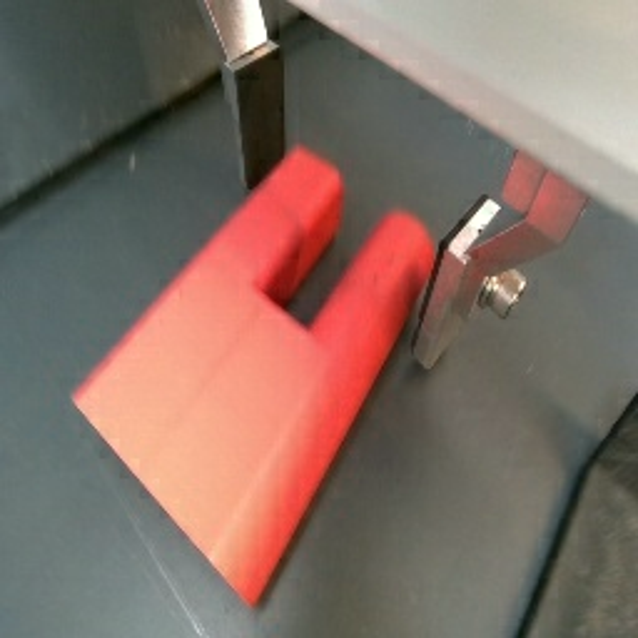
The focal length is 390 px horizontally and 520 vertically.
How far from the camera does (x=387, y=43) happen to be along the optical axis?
72mm

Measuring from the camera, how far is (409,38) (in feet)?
0.225

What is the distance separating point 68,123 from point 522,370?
19.7 centimetres

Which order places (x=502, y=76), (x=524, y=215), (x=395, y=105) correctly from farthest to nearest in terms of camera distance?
(x=395, y=105)
(x=524, y=215)
(x=502, y=76)

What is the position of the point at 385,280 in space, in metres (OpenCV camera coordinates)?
(0.023, -0.010, 0.124)

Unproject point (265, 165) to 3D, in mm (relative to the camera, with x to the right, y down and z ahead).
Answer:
(-21, -53, 177)

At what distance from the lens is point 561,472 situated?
121mm

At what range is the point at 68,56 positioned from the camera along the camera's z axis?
16.5cm

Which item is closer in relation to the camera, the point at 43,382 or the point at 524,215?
the point at 524,215

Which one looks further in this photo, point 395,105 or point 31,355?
point 395,105

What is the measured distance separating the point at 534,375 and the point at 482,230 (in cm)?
5.7

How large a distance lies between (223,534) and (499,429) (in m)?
0.091

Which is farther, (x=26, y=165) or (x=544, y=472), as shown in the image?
(x=26, y=165)

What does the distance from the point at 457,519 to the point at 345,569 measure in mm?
35

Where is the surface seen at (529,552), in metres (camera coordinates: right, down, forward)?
(0.063, 0.050, 0.111)

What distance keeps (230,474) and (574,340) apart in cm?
12.8

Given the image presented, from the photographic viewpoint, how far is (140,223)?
164mm

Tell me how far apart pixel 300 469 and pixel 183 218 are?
0.104 metres

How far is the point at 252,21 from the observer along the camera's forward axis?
0.479ft

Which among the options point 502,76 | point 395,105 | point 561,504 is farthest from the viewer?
point 395,105

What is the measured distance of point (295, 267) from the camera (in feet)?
0.454

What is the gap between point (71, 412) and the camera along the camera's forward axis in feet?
0.417

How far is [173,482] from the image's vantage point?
0.094 meters
